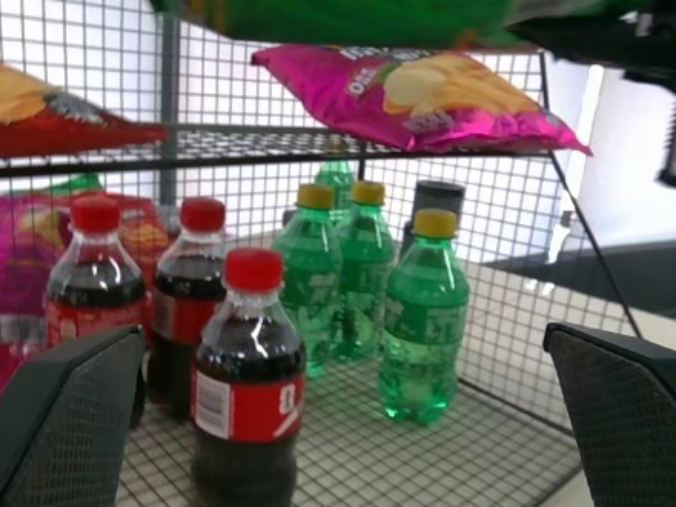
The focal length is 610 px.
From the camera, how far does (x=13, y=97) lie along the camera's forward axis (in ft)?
0.608

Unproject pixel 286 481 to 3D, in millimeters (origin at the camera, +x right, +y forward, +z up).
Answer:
(-28, 321, -125)

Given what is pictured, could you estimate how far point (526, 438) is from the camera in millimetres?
450

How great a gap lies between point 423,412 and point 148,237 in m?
0.307

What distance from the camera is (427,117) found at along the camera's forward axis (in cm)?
33.7

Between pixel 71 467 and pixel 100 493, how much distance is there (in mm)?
11

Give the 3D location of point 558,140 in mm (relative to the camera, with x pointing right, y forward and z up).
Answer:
(133, 380, 68)

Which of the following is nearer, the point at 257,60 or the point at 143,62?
the point at 257,60

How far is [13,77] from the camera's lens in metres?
0.194

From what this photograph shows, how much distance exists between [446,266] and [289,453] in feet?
0.578

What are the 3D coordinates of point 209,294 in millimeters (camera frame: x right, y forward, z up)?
(-83, 384, -27)

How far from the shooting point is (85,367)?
0.251ft

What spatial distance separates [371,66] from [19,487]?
36.4 centimetres

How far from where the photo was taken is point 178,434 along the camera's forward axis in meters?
0.400

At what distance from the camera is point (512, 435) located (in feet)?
1.484

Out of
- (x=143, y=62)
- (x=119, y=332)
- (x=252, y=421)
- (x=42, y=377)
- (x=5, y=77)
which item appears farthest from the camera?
(x=143, y=62)

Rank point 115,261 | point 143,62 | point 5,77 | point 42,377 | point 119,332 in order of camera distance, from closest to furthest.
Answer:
1. point 42,377
2. point 119,332
3. point 5,77
4. point 115,261
5. point 143,62

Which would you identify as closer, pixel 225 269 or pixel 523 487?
pixel 225 269

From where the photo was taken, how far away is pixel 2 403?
0.218 feet

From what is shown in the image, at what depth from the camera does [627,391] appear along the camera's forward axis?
0.271 ft

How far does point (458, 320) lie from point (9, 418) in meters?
0.385

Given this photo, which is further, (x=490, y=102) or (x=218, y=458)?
(x=490, y=102)

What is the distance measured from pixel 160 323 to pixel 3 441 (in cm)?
33.4
